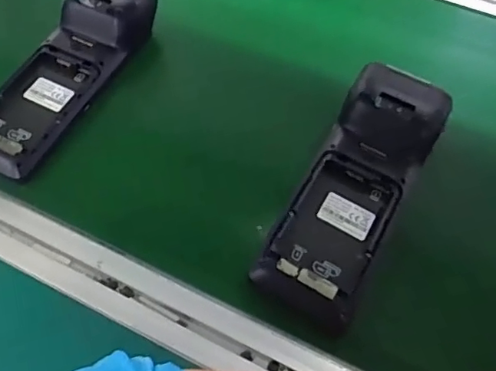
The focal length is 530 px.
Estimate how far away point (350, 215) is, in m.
0.387
